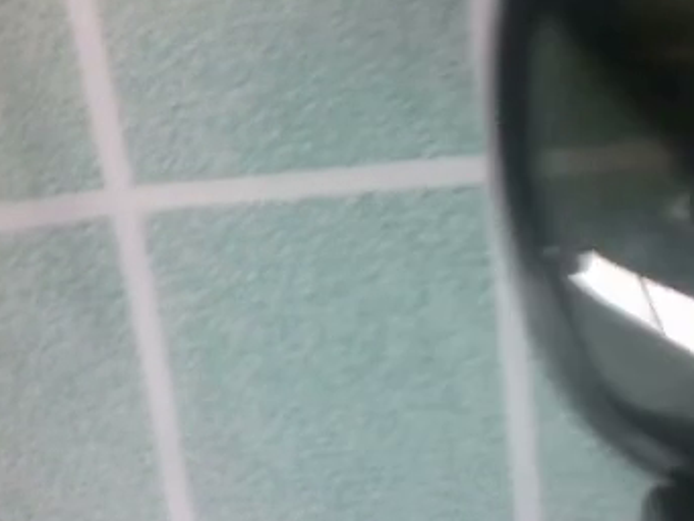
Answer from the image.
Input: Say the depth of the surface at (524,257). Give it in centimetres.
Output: It's roughly 13.5 cm from the lens.
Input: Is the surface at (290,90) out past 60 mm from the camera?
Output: yes
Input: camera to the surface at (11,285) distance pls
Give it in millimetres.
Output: Approximately 139 mm.
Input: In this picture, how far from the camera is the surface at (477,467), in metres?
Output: I'd say 0.142 m.
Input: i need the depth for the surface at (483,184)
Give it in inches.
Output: Approximately 5.3 in.
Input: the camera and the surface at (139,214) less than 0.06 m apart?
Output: no
